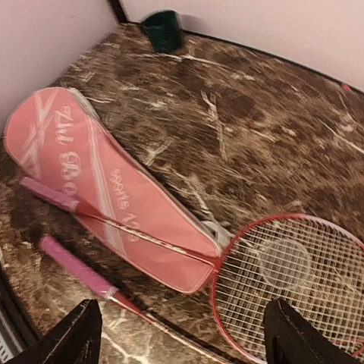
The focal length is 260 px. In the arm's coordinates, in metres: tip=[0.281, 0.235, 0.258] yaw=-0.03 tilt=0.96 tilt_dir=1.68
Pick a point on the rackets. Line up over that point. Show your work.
Rackets: pixel (169, 330)
Where the gripper would land: (223, 311)
Offset right in the picture ≈ -0.073 m
Offset up in the picture ≈ -0.025 m
Picture right, in the arm's axes = (cos(yaw), sin(yaw)) = (cos(-0.03), sin(-0.03)) = (1.000, -0.030)
Picture up, in the arm's axes = (-sin(yaw), cos(yaw)) = (0.030, 1.000)
Move = offset right · picture right + offset up · picture up = -0.073 · (1.000, -0.030) + (-0.025) · (0.030, 1.000) = (-0.074, -0.023) m
Target = tip + move = (0.281, 0.235) + (-0.074, -0.023) = (0.207, 0.212) m
Distance to move = √((-0.074)² + (-0.023)²) = 0.077 m
Lined up before the move (within 0.02 m)? 0.077 ≥ 0.02, so no
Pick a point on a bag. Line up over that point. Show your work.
Bag: pixel (88, 168)
Where the gripper would land: (223, 311)
Offset right in the picture ≈ -0.227 m
Offset up in the picture ≈ 0.243 m
Picture right, in the arm's axes = (cos(yaw), sin(yaw)) = (cos(-0.03), sin(-0.03)) = (1.000, -0.030)
Picture up, in the arm's axes = (-sin(yaw), cos(yaw)) = (0.030, 1.000)
Move = offset right · picture right + offset up · picture up = -0.227 · (1.000, -0.030) + 0.243 · (0.030, 1.000) = (-0.220, 0.250) m
Target = tip + move = (0.281, 0.235) + (-0.220, 0.250) = (0.061, 0.485) m
Distance to move = √((-0.220)² + 0.250²) = 0.333 m
Lined up before the move (within 0.02 m)? 0.333 ≥ 0.02, so no
